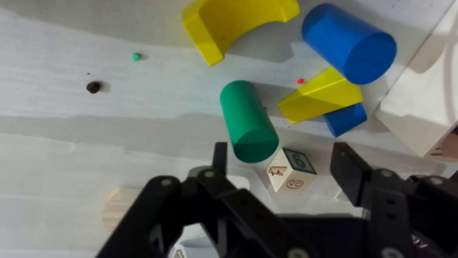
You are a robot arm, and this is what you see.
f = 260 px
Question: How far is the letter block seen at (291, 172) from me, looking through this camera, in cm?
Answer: about 22.6 cm

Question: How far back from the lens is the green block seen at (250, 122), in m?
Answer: about 0.156 m

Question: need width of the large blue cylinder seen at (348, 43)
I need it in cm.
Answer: about 2.9 cm

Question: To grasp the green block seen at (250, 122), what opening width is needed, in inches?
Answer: about 1.1 in

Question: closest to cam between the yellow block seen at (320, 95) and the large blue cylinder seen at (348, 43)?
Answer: the large blue cylinder

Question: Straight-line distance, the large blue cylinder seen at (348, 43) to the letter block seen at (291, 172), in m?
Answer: about 0.122 m

